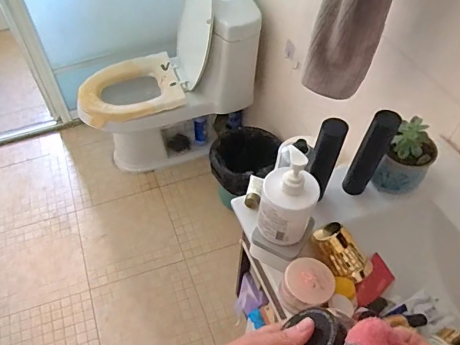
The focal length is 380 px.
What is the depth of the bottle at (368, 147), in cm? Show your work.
Edge pixels: (392, 110), (350, 194)
Real span ≈ 16.5 cm
Span in the image = √((392 − 350)² + (194 − 110)²) = 94 px
Distance from the camera = focal length × real span / span in the image = 380 × 16.5 / 94 = 66.7 cm
